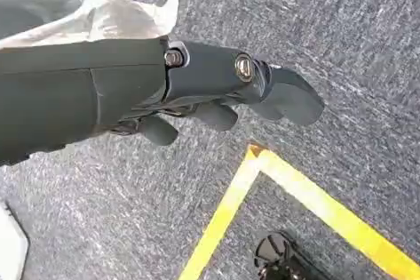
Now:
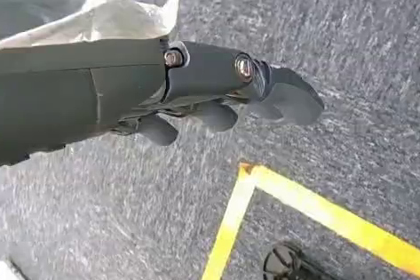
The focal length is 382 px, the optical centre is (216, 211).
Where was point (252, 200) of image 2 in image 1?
[255, 183]
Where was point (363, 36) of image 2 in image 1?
[397, 33]
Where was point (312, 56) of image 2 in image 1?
[340, 46]
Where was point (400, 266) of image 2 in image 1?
[391, 273]
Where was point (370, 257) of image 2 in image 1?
[363, 259]
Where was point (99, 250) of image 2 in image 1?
[95, 207]
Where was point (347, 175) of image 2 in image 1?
[354, 174]
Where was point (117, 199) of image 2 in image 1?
[120, 160]
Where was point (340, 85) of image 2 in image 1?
[363, 82]
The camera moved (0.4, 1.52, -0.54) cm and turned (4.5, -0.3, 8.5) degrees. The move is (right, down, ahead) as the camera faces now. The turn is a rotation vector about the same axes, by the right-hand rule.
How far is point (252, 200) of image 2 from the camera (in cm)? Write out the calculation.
Match in image 1: (255, 183)
Lens distortion: small
With the camera's turn undone = (255, 183) rotated by (-4.5, 0.3, -8.5) degrees = (255, 207)
Shift in y = 207 - 200 = 7 px, too small to triangulate
Estimated depth ≈ 72.8 cm
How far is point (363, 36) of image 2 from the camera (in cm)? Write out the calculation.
Match in image 1: (397, 33)
Lens distortion: small
With the camera's turn undone = (397, 33) rotated by (-4.5, 0.3, -8.5) degrees = (368, 44)
Shift in y = 44 - 36 = 8 px, too small to triangulate
Estimated depth ≈ 54.7 cm
